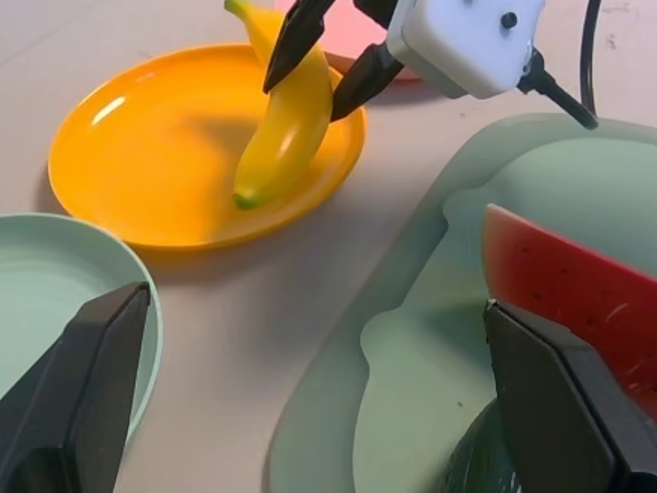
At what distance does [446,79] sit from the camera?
0.819 ft

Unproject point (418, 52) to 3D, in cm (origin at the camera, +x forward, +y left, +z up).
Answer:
(23.4, -3.3, 7.3)

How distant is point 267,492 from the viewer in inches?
8.98

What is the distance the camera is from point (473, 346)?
0.267 metres

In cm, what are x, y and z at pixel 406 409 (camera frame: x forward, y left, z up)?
(24.8, -3.2, -6.8)

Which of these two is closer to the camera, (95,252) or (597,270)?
(597,270)

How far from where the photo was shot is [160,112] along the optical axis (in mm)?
400

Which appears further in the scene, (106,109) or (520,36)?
(106,109)

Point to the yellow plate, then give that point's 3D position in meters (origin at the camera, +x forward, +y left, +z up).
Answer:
[149,159], at (0.369, 0.112, 0.055)

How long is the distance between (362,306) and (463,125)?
6.15 inches

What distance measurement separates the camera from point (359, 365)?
265 mm

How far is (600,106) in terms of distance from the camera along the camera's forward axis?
39.2cm

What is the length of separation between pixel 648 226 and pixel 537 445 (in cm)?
25.1

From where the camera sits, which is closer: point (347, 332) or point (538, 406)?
point (538, 406)

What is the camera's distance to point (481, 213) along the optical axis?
329 mm

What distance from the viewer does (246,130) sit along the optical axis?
0.385 m

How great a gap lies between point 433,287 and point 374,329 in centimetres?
3.8

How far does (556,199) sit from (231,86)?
22.4 cm
